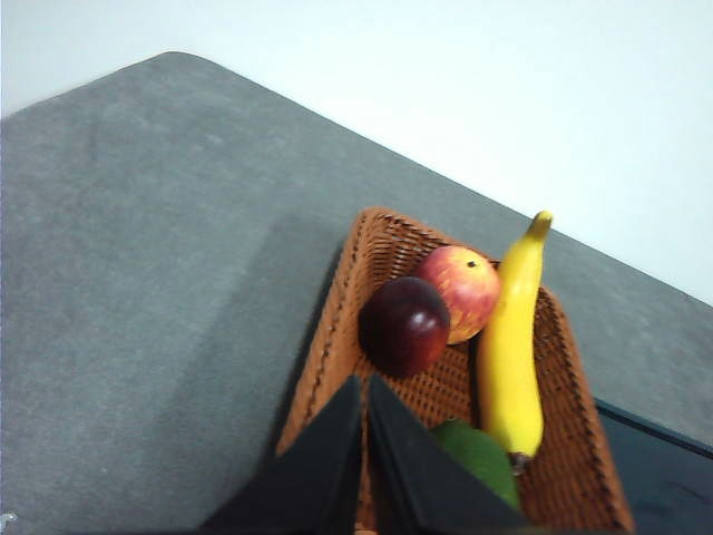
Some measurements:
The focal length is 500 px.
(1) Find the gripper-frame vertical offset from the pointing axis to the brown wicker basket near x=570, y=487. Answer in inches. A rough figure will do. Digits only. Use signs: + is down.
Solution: 6
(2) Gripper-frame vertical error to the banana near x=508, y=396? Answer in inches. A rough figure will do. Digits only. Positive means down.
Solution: 5
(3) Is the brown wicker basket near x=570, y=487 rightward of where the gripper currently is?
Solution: Yes.
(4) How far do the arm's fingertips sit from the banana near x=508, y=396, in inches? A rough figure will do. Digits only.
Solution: 10
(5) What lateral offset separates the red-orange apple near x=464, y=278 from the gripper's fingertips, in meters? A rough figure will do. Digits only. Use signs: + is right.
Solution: 0.07
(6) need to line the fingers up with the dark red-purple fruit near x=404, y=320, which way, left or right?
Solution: right
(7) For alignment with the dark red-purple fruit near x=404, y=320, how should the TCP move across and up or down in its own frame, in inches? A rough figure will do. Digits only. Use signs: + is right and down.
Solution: 1, 3
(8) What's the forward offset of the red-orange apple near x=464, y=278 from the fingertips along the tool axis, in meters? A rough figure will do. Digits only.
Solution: 0.24
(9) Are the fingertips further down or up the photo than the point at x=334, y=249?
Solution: Down.
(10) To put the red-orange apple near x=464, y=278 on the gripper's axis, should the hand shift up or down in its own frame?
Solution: down
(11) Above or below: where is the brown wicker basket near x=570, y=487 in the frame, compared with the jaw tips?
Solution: Below.
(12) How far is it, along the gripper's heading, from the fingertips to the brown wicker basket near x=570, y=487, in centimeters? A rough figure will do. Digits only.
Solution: 13
